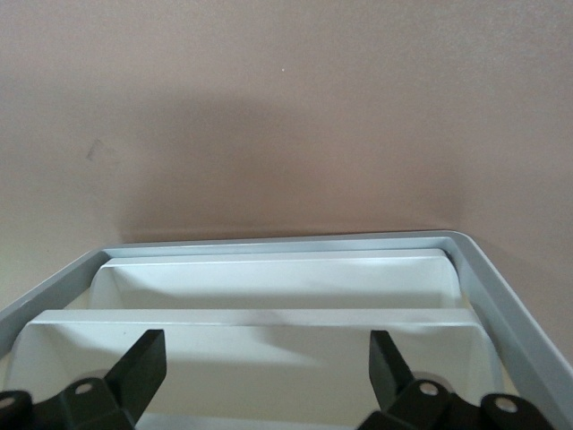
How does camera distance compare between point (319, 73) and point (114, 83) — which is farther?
point (114, 83)

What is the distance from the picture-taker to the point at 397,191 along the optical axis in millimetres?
231

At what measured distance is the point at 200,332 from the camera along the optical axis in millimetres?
183

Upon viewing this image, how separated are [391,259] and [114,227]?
0.721 feet

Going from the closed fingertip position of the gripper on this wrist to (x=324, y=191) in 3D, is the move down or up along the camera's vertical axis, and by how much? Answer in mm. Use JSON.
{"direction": "up", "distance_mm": 81}

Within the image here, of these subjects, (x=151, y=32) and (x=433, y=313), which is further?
(x=151, y=32)

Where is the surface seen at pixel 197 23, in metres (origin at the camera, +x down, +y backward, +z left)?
(-0.121, -0.213, 0.057)

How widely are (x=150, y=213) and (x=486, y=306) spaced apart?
235mm

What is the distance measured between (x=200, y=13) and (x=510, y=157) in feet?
0.69

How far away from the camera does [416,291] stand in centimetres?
23.0

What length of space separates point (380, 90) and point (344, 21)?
1.75 inches

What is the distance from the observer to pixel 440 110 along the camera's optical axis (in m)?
0.21

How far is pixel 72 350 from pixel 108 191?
0.12 meters

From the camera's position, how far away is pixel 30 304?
211mm

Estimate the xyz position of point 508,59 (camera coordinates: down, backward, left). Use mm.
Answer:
(-88, -191, -122)

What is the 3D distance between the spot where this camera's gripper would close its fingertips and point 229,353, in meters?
0.03

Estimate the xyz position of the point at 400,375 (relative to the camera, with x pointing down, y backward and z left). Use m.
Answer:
(0.053, -0.116, -0.038)

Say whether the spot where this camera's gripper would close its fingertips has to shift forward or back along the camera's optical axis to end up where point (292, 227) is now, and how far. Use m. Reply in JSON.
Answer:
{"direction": "forward", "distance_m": 0.091}

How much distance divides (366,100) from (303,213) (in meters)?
0.09

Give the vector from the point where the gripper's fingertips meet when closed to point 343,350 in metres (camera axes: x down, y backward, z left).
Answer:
(0.003, -0.008, -0.037)

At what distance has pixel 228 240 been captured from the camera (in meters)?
0.27

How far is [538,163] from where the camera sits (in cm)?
20.9

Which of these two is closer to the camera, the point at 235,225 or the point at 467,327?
the point at 467,327

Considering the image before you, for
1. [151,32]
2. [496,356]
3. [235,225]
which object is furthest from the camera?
[235,225]

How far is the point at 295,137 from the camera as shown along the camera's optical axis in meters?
0.23

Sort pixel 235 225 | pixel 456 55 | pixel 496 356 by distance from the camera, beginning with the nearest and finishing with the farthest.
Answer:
pixel 496 356, pixel 456 55, pixel 235 225

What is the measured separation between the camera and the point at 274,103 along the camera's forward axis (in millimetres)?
223
